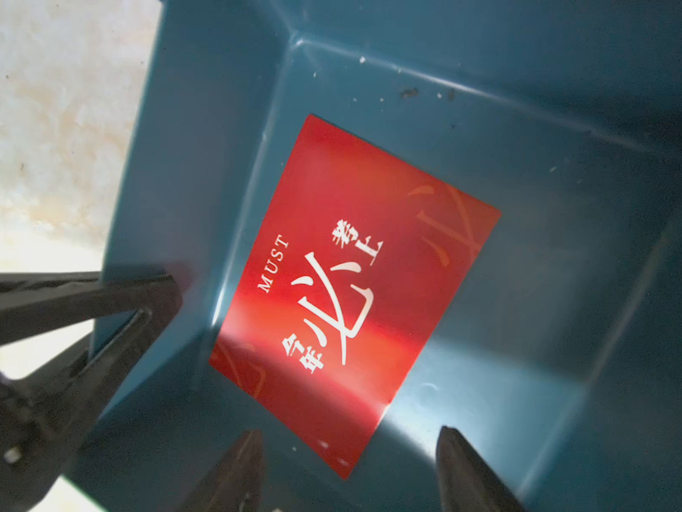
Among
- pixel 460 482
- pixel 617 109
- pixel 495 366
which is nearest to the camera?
pixel 460 482

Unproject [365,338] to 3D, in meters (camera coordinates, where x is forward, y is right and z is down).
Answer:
(0.141, 0.012, 0.039)

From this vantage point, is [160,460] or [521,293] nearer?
[521,293]

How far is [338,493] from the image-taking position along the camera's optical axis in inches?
6.02

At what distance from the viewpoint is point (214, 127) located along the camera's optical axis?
12.9 centimetres

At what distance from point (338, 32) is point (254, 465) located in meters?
0.16

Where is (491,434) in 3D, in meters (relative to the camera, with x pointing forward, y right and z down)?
(0.129, 0.071, 0.078)

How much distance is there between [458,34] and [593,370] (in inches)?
5.30

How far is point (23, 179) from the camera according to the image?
213mm

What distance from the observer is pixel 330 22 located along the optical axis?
127 millimetres

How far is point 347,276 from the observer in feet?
0.46

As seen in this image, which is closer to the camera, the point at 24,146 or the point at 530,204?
the point at 530,204

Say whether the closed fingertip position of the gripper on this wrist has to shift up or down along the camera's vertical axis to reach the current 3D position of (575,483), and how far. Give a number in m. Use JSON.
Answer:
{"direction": "down", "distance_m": 0.030}

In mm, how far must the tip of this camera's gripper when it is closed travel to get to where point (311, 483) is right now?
88

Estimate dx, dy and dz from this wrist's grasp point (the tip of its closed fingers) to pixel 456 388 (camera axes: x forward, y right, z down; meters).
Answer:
(0.038, 0.050, 0.004)

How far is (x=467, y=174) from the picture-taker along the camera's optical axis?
12.2cm

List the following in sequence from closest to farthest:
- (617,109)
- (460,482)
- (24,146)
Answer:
(460,482)
(617,109)
(24,146)

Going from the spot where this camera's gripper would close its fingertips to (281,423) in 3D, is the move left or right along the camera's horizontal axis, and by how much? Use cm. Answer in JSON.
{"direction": "left", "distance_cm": 3.8}

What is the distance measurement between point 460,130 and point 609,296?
0.09 metres

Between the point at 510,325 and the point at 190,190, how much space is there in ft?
0.49

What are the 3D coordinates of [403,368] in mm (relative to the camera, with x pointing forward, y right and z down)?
(137, 31, 52)

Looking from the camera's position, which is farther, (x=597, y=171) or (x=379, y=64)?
(x=379, y=64)

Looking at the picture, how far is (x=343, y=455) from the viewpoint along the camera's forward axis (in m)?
0.15

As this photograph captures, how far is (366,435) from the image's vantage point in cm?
14.6

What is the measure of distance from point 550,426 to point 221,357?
0.17 metres

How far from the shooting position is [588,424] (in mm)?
110

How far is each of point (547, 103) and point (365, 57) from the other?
0.08 meters
